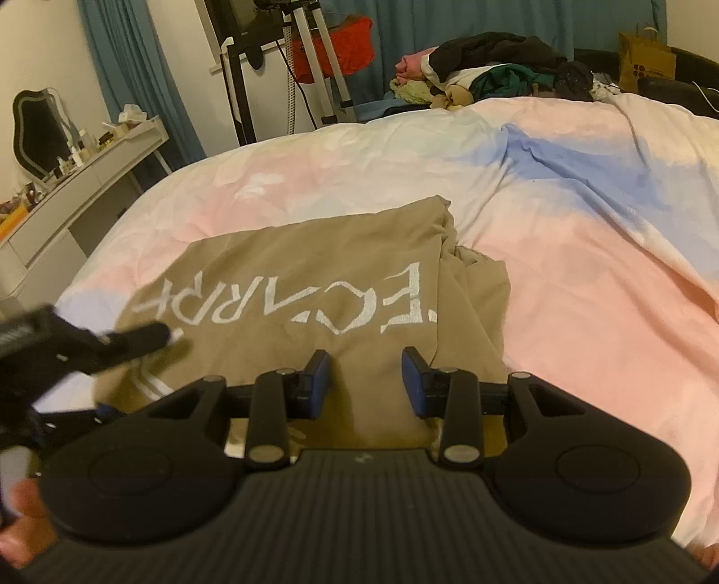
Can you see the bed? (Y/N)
Y.
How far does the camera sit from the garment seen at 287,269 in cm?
20.7
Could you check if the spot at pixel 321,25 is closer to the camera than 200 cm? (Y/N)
Y.
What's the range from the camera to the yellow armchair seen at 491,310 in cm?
Not in the image.
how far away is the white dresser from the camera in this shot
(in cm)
97.2
